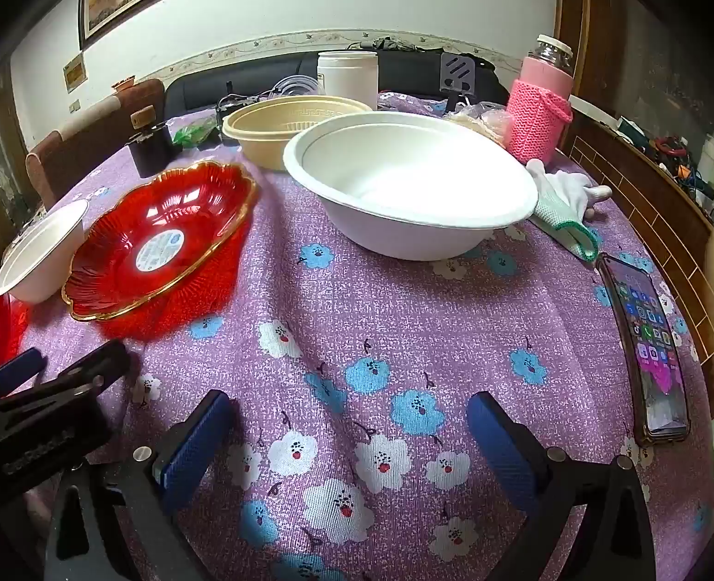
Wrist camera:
measured distance the surface at (x=379, y=114) to the surface at (x=182, y=499) - 255 millimetres.
camera-to-surface at (x=482, y=260) distance - 173 millimetres.
camera depth of the surface at (x=182, y=499) - 52 millimetres.
the surface at (x=532, y=368) z-depth - 124 millimetres.
range to the surface at (x=279, y=153) - 209 millimetres.
